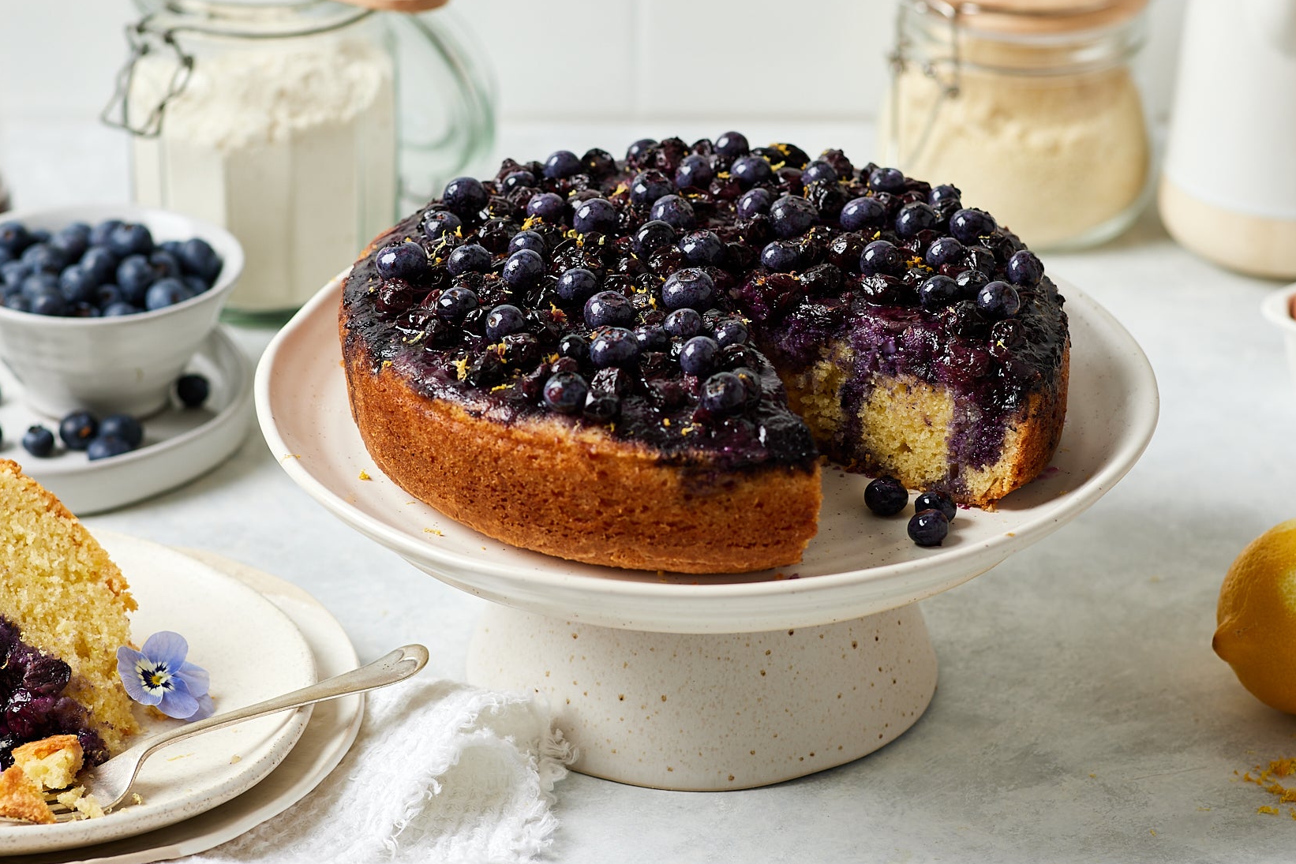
Q1. What's the range from the camera to the white ceramic cake stand, in inches? Reply in plain English.
A1. The camera's distance to the white ceramic cake stand comes out to 35.3 in.

Q2. Could you tell me how long the white ceramic cake stand is in the real world, in inches? Reply in plain English.
A2. The length of the white ceramic cake stand is about 10.1 in.

Q3. Estimate the distance between the camera and the silver fork. (in inches) Reply in plain English.
A3. The silver fork lies at roughly 34.0 in from the camera.

Q4. Tell me how long the blueberry cake at (x=700, y=348) is, end to end. (in inches) Reply in plain English.
A4. Lengthwise, the blueberry cake at (x=700, y=348) comes in at around 8.9 in.

Q5. Depth of the blueberry cake at (x=700, y=348) from the viewer, in inches? Reply in plain English.
A5. From the look of it, the blueberry cake at (x=700, y=348) is 33.7 in from the camera.

